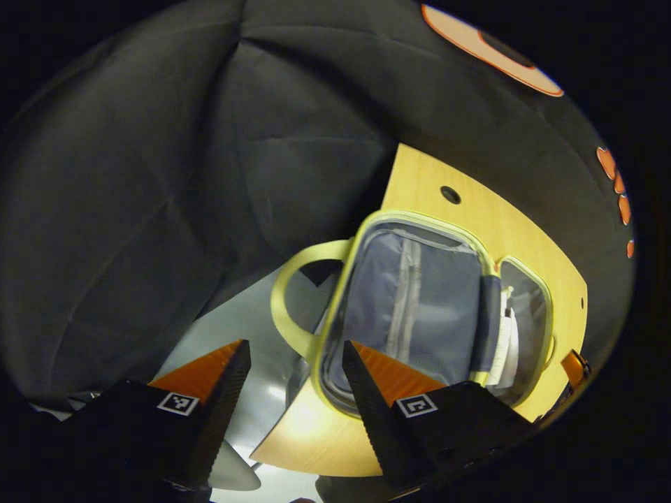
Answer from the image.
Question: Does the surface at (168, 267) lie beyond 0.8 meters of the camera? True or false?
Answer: false

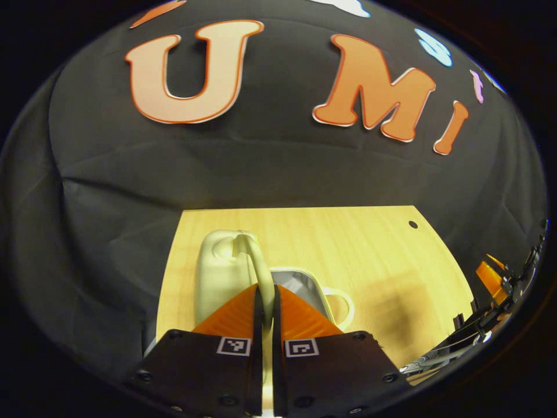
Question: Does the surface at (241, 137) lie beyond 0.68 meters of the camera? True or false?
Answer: false

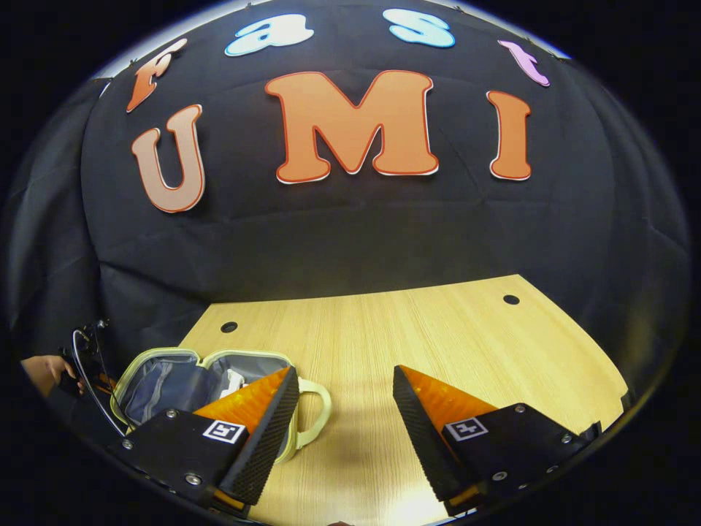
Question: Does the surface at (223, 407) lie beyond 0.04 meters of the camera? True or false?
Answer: true

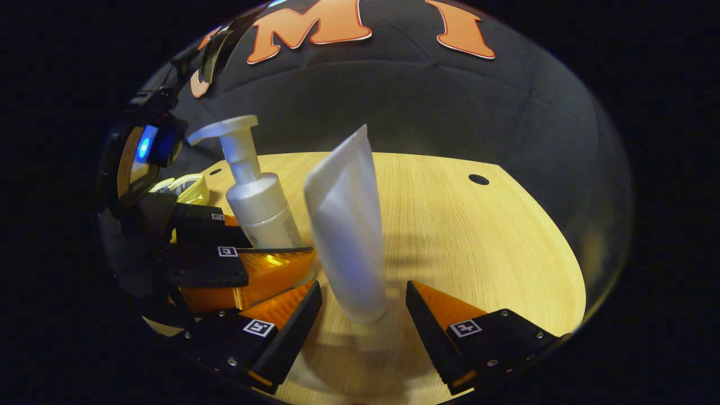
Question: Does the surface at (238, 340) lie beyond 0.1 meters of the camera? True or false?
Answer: false

